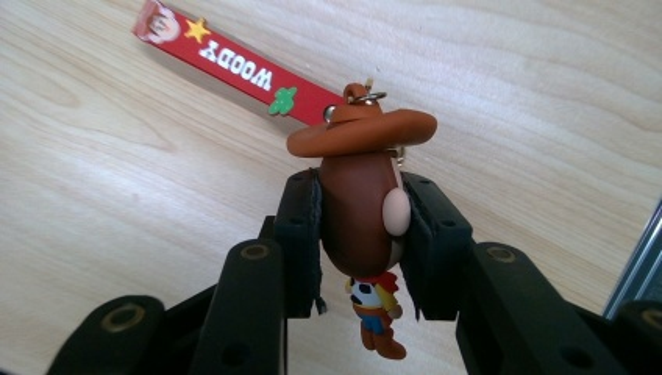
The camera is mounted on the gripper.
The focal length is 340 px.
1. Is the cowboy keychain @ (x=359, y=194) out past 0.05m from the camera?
Yes.
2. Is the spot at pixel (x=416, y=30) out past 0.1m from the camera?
Yes.
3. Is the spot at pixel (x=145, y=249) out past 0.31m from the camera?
No.
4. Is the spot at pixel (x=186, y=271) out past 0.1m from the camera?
Yes.
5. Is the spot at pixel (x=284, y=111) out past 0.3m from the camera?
No.
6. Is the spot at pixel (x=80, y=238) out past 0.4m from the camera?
No.
